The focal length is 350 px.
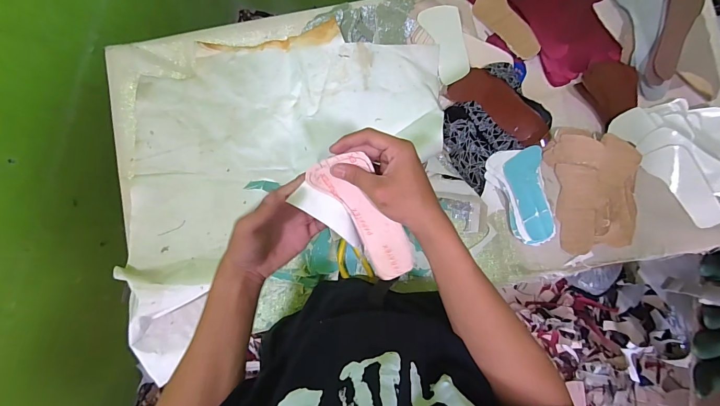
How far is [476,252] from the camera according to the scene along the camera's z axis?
2.164ft

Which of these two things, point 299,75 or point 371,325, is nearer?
point 371,325

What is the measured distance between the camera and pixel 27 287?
82.2 centimetres

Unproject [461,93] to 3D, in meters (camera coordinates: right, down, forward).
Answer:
(0.189, -0.204, 0.646)

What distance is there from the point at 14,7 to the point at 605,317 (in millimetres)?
1949

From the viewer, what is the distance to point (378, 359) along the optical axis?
0.303 meters

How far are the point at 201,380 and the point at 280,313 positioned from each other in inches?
11.58

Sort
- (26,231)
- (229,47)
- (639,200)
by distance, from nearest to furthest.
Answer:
(639,200), (229,47), (26,231)

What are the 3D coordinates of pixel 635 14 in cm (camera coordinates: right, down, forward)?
(51.9, -35.6, 65.6)

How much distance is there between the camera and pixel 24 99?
721 millimetres

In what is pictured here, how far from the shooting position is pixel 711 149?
0.625 metres

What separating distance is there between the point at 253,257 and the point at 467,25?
590 mm

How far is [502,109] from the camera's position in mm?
643

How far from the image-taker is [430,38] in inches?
26.65

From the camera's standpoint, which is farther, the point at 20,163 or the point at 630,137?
the point at 20,163

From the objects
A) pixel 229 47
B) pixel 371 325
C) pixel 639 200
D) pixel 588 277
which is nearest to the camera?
pixel 371 325

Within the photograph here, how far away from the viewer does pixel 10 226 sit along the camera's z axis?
75.5cm

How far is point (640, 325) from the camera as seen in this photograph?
1358 millimetres

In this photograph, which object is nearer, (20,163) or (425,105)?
(425,105)

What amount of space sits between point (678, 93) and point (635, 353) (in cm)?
110.5

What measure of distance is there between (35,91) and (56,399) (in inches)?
32.68

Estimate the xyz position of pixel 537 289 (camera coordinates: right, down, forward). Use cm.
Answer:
(70.6, 34.3, 137.8)

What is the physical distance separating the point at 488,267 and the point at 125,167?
722mm
